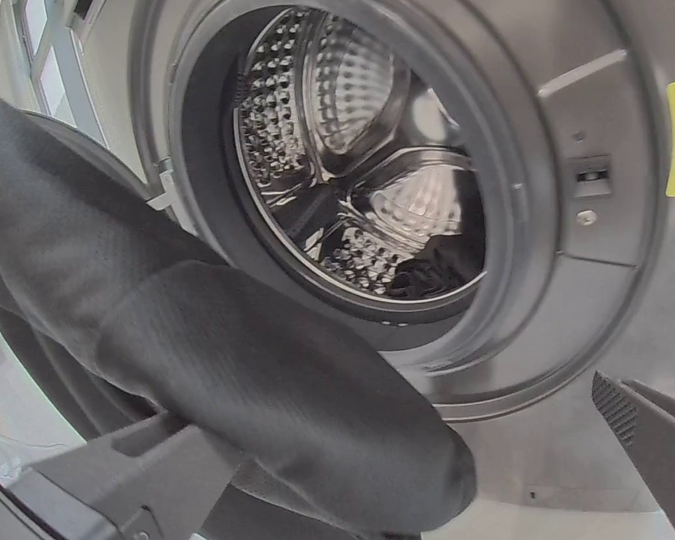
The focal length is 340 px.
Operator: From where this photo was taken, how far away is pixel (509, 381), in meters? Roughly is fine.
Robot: 0.24 m.
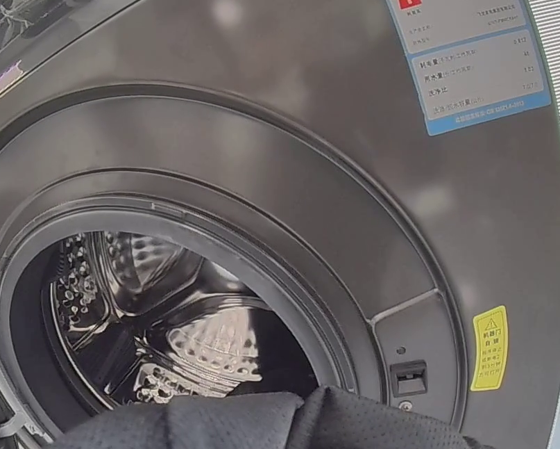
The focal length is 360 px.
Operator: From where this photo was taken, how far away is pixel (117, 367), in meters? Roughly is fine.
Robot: 0.50 m.
